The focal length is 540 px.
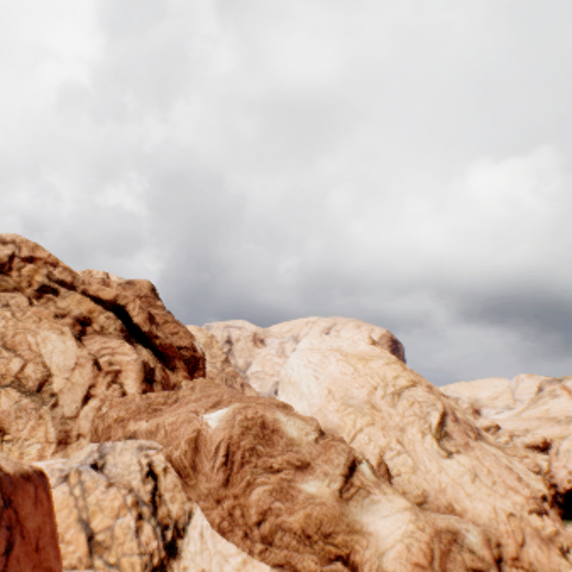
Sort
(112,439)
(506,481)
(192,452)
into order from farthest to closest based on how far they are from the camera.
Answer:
(506,481)
(112,439)
(192,452)

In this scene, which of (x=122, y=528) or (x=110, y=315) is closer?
(x=122, y=528)

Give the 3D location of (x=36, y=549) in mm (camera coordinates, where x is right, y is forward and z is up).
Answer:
(-4668, 9163, -4965)

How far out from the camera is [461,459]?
118 feet

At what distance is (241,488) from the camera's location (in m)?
28.2

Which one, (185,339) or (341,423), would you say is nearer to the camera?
(341,423)

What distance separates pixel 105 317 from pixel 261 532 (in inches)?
1015

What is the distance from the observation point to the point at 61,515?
2531 centimetres

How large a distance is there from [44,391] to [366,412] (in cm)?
2245

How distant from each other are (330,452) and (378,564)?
230 inches

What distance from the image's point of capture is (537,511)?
3616 centimetres

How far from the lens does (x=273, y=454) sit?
2967cm

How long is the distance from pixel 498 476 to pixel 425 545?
35.1 ft

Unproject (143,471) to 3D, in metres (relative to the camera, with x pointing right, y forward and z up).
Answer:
(-7.80, 27.74, -10.14)

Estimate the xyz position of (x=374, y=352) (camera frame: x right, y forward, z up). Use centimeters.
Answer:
(649, 4376, -549)

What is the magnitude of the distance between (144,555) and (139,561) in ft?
1.08

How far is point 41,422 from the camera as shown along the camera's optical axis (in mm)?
33805

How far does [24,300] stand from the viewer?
3955 centimetres

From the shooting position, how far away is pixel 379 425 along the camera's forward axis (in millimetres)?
36996

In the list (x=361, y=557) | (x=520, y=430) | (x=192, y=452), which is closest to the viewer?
(x=361, y=557)

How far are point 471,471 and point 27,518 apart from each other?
104 ft

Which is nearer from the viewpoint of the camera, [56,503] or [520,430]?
[56,503]

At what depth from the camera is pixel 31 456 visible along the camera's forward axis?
31869mm
